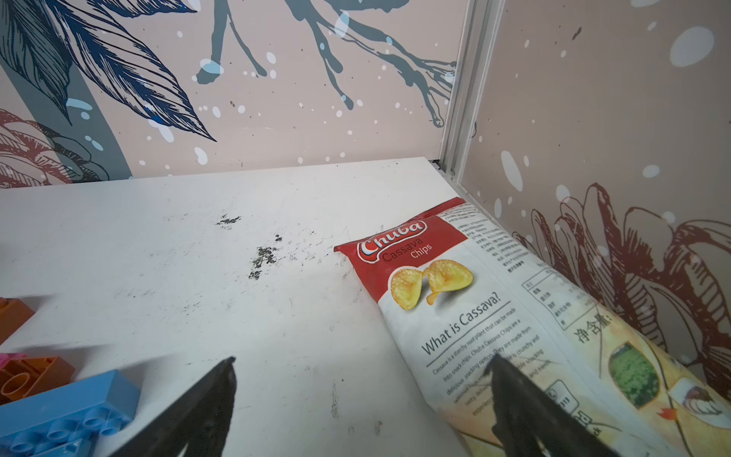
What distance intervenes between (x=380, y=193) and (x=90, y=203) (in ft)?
1.364

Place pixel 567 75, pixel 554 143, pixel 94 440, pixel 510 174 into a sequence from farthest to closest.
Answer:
pixel 510 174 → pixel 554 143 → pixel 567 75 → pixel 94 440

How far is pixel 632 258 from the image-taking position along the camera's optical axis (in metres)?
0.237

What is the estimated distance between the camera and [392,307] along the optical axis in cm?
20.4

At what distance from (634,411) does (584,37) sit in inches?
11.88

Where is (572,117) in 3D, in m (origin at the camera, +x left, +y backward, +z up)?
(-0.226, -0.276, 0.109)

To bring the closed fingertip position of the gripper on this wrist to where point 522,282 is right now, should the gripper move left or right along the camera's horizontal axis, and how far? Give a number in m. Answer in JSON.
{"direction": "right", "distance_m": 0.125}

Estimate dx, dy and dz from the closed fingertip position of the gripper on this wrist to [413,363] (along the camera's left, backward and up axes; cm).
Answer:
(-3.6, -9.1, -4.3)

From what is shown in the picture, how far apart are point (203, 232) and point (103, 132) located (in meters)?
0.256

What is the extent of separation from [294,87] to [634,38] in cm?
39.8

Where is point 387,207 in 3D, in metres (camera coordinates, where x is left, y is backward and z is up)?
(-0.035, -0.369, 0.025)

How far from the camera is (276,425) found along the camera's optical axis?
0.171 metres

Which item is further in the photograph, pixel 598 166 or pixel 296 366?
pixel 598 166

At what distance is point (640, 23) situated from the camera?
211 mm

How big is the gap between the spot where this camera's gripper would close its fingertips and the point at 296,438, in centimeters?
11.4

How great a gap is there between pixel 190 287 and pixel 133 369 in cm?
7.5

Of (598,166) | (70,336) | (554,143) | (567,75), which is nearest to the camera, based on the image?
(70,336)

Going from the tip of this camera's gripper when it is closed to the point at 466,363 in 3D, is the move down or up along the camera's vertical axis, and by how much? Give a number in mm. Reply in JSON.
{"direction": "down", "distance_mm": 37}

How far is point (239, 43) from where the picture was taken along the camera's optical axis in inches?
14.66

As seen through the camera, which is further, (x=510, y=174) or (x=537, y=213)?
(x=510, y=174)

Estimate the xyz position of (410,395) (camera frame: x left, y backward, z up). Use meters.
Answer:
(-0.035, -0.186, -0.115)

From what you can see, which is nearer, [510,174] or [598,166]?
[598,166]

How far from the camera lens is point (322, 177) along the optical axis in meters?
0.435

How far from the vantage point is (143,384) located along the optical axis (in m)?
0.189

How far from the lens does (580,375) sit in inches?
6.56

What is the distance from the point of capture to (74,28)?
32.9cm

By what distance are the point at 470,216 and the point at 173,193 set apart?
0.416m
